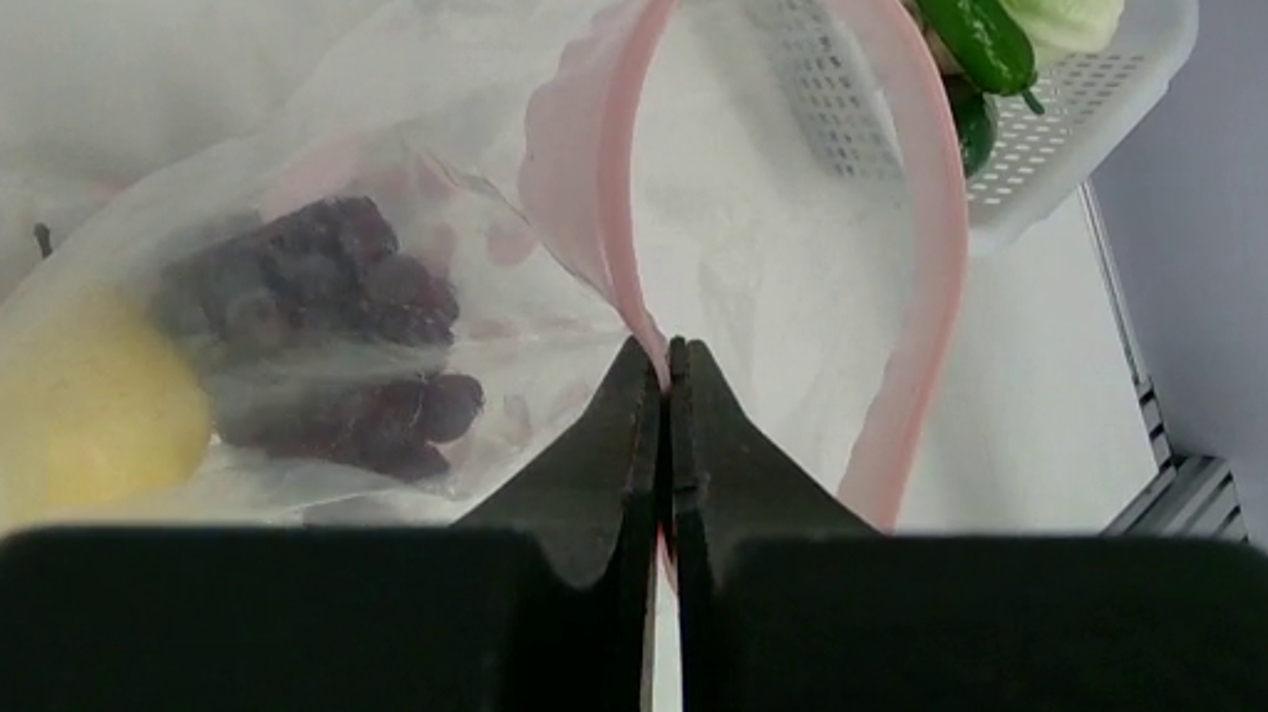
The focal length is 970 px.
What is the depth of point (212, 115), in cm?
36.6
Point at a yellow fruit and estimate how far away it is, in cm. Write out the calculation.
Pixel: (83, 418)
Opposite edges: (30, 334), (96, 505)
Apparent size = sqrt((96 - 30)^2 + (505 - 334)^2) = 183 px
Actual size ≈ 6.1 cm
Distance from the camera = focal length * actual size / apparent size = 970 * 6.1 / 183 = 32.3 cm
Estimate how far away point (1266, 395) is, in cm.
70.9
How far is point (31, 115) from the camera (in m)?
0.334
